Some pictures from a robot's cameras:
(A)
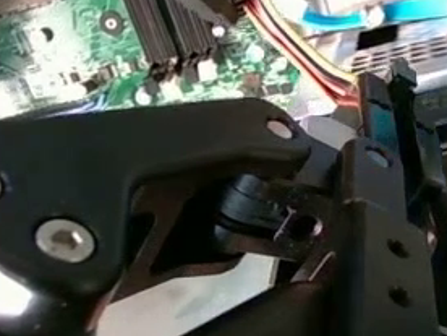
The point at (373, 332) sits 7 cm from the camera.
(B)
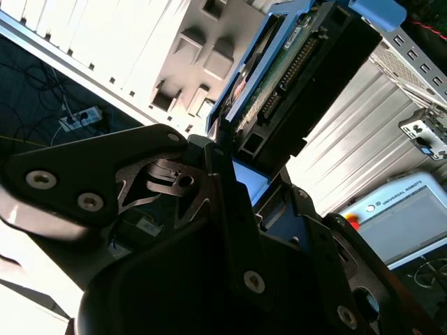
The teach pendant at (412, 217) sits 57 cm from the camera.
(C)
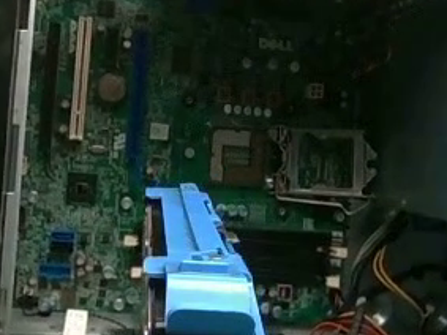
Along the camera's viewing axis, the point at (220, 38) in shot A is 31 cm out.
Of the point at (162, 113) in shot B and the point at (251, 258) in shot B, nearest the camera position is the point at (251, 258) in shot B.
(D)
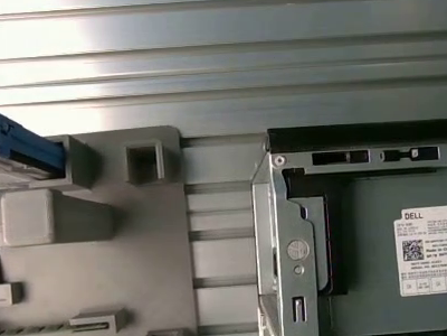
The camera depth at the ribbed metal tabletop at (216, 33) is 39 cm.
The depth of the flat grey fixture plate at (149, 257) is 36 cm.
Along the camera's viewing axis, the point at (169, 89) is 39 cm out.
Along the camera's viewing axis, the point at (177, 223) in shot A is 11 cm out.
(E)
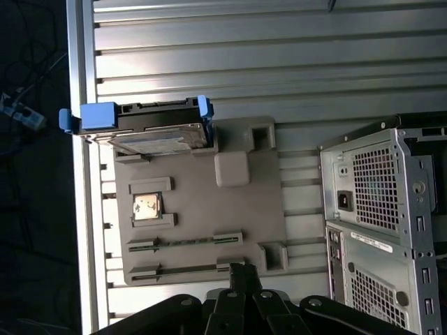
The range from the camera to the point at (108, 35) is 38 cm.
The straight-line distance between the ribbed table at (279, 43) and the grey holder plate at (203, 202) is 25 cm.
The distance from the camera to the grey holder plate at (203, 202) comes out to 37 cm.
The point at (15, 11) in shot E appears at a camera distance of 121 cm.
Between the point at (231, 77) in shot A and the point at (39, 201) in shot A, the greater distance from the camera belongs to the point at (231, 77) in shot A.
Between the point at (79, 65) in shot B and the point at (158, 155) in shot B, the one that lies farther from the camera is the point at (79, 65) in shot B.
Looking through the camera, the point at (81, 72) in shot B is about 48 cm away.
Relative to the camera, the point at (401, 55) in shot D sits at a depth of 39 cm.
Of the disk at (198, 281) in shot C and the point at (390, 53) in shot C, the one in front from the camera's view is the disk at (198, 281) in shot C.
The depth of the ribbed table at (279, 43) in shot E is 38 cm.
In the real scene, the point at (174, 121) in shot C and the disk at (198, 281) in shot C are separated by 32 cm, point to point.
